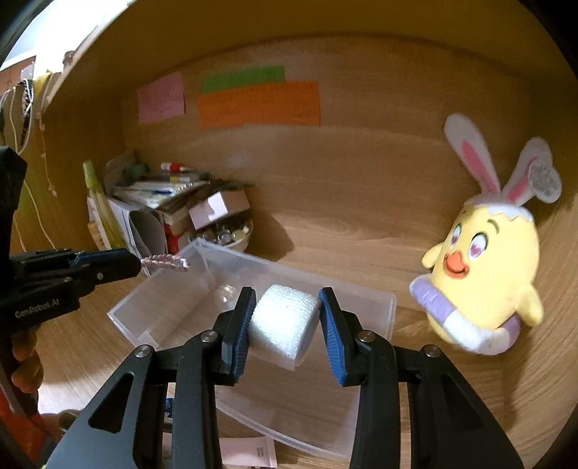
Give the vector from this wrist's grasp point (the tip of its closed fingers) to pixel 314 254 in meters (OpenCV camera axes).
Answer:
(0.050, -0.012, 0.251)

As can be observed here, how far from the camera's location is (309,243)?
376mm

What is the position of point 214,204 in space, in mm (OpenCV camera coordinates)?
(-103, -52, 313)

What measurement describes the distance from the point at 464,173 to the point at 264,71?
311 mm

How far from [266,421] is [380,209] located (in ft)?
0.995

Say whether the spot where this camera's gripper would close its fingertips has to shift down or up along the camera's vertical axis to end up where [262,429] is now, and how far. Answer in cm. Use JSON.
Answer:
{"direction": "down", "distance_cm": 8.7}

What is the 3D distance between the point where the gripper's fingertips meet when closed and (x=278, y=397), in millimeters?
135

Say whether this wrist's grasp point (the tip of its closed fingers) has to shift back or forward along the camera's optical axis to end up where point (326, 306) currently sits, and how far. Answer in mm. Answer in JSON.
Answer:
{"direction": "back", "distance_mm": 30}

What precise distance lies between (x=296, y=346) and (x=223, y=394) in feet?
0.562

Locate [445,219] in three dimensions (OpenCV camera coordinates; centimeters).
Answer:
(23.6, -3.0, 26.4)

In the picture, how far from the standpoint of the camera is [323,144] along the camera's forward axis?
284 millimetres

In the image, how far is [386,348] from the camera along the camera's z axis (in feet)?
0.225

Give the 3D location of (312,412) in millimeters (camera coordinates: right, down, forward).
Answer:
(27, 169, 168)

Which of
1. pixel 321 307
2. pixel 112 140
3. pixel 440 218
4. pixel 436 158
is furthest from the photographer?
pixel 112 140

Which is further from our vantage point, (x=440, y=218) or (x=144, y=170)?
(x=144, y=170)

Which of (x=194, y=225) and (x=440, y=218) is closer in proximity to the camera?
(x=440, y=218)

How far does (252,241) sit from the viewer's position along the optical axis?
412 mm

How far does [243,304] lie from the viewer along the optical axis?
0.098 meters

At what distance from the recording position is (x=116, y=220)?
305 mm

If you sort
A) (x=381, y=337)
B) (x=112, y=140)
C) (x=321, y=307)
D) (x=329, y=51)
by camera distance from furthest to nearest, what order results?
(x=112, y=140)
(x=329, y=51)
(x=321, y=307)
(x=381, y=337)

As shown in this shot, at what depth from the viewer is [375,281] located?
1.056ft

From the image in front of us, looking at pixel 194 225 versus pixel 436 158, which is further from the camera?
pixel 194 225

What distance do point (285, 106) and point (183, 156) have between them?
8.75 inches

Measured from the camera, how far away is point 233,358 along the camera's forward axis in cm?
7.1

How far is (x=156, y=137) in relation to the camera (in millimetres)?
372

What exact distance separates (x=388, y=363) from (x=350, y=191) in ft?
0.901

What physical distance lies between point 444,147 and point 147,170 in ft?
1.856
